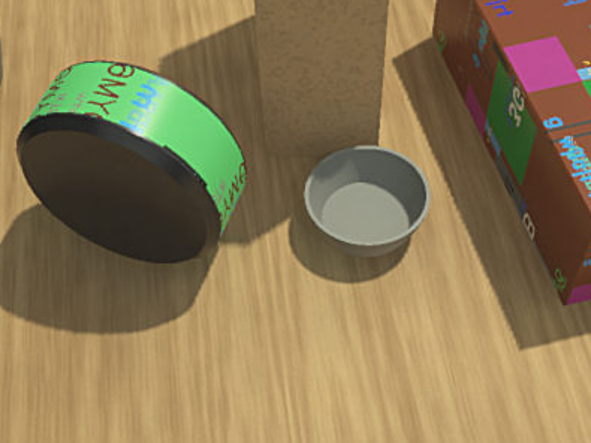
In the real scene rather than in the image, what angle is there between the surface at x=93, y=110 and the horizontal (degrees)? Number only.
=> 3
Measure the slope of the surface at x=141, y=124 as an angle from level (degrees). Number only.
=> 20
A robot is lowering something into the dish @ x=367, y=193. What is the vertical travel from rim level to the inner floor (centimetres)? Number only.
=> 1.6
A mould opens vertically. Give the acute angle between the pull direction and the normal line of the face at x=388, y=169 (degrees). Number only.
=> 70
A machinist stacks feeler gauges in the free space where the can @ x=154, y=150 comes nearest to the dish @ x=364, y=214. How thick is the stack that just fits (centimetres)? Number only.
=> 2.7
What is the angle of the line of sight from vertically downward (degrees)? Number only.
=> 36
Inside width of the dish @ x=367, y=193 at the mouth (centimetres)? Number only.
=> 4.7
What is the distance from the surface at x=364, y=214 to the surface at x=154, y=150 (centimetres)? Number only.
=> 10.9
